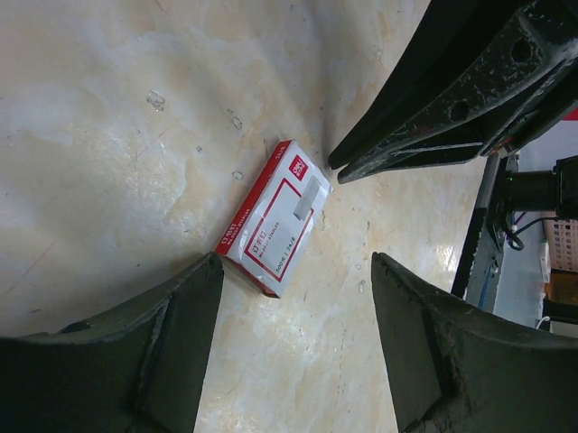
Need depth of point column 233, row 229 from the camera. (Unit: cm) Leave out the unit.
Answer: 15.6
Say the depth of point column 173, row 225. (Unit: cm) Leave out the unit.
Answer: 13.9
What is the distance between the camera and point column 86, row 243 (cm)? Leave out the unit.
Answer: 11.5
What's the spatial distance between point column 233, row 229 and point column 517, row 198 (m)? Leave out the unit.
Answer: 0.515
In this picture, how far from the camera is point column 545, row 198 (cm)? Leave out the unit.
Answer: 49.9
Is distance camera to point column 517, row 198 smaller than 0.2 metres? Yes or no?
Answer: no
